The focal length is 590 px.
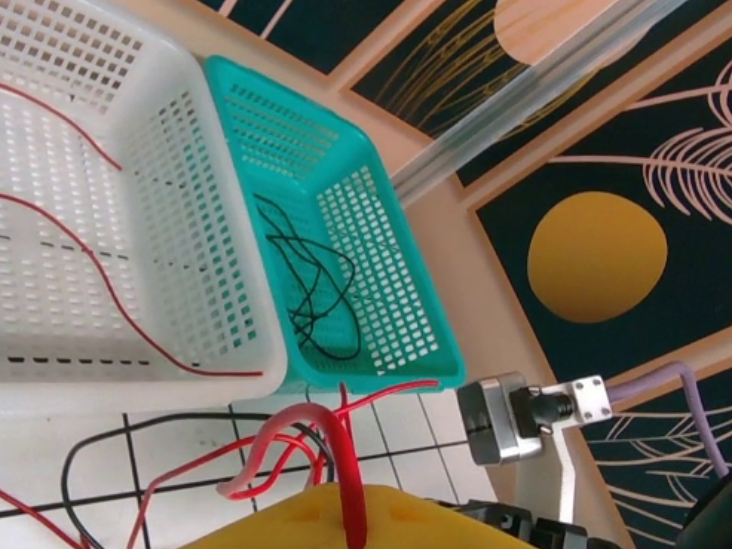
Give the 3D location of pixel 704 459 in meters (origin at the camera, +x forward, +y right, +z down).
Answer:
(0.687, 0.393, 0.215)

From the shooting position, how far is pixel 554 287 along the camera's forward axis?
0.828 meters

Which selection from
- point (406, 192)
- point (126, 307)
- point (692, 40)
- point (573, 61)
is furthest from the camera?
point (406, 192)

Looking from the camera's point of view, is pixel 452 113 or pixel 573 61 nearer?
pixel 573 61

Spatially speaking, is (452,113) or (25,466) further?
(452,113)

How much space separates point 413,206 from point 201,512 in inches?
26.08

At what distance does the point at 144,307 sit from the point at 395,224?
1.068ft

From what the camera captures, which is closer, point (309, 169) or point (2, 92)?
point (2, 92)

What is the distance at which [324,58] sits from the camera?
28.00 inches

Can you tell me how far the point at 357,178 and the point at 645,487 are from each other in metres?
0.519

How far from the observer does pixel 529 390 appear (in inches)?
10.94

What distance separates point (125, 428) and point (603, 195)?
666 mm

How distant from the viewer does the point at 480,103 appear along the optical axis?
0.889 meters

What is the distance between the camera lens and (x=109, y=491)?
1.248 feet

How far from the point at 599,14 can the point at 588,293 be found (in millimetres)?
370

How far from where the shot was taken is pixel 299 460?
0.525 meters

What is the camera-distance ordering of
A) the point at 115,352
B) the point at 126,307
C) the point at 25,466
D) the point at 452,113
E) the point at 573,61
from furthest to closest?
1. the point at 452,113
2. the point at 573,61
3. the point at 126,307
4. the point at 115,352
5. the point at 25,466

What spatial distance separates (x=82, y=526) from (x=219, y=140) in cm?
31.5

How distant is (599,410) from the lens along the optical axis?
274mm

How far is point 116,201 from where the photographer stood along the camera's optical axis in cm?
51.5

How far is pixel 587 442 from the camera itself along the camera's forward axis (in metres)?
0.768

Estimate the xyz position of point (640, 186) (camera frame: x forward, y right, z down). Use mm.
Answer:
(778, 354, -114)

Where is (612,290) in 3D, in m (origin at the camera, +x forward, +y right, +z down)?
(0.781, 0.321, 0.021)
